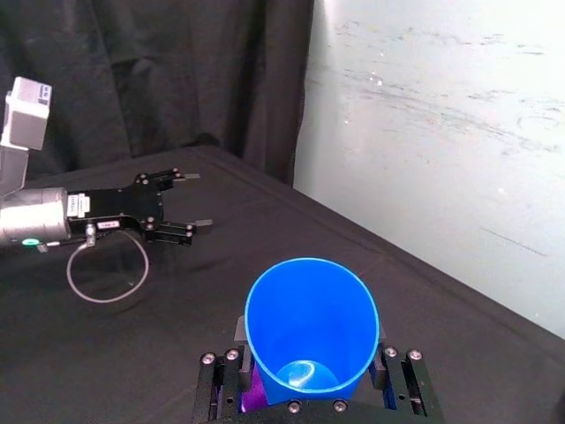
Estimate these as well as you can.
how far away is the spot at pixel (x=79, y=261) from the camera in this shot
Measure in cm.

roughly 49.0 centimeters

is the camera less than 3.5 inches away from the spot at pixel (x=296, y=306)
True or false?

false

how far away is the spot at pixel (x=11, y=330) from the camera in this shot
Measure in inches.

roughly 15.1 inches

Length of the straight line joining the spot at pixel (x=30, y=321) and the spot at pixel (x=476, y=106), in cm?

roughly 76.6 centimeters

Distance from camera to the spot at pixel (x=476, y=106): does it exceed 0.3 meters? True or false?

true

